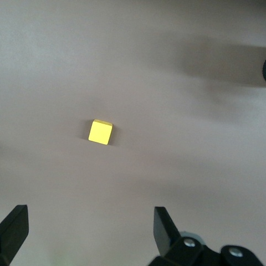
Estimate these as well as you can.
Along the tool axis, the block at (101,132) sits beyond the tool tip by 37 cm.
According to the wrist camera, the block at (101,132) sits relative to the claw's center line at 2 cm up.
